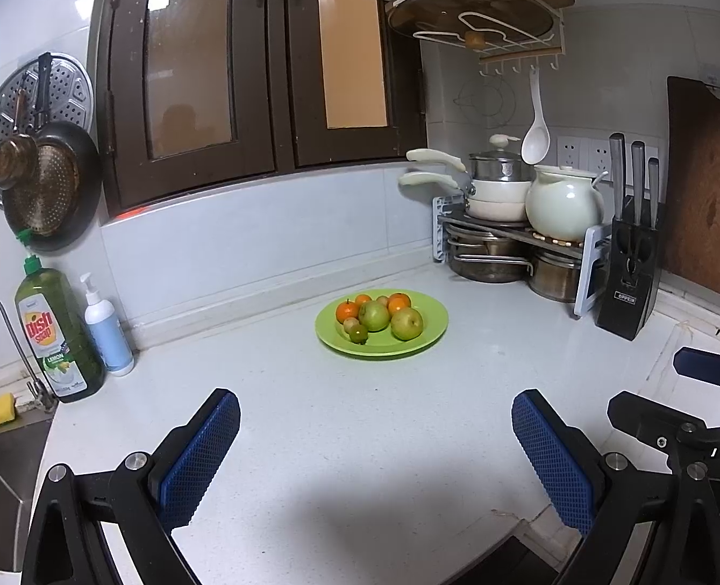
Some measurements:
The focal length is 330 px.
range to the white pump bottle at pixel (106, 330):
42.8 centimeters
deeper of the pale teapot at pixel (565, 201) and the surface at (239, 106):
the surface at (239, 106)
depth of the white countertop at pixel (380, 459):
31.1 centimeters
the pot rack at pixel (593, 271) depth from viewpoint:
47.7 centimeters
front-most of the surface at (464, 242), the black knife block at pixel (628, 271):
the black knife block at pixel (628, 271)
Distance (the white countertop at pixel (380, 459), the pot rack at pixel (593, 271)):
47.4 centimeters
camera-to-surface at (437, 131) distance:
75.1 centimeters
